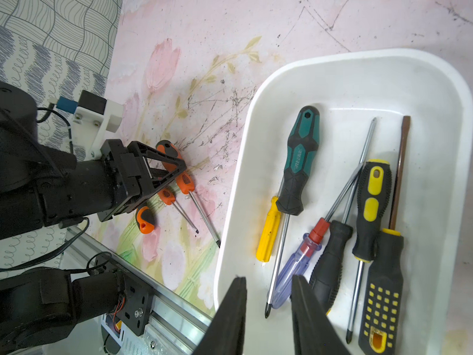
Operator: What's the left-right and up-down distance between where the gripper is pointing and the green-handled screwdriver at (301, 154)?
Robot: Right by 1.4 inches / up by 0.6 inches
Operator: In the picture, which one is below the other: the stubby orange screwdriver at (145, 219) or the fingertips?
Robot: The fingertips
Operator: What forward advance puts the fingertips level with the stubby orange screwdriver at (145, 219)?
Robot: 8.2 inches
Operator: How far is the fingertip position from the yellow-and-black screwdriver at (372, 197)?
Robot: 4.8 inches
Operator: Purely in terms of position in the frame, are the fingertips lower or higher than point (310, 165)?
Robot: Lower
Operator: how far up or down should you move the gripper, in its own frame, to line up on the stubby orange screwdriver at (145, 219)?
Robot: Down by 5.1 inches
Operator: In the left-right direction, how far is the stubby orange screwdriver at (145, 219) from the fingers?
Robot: Left by 8.3 inches
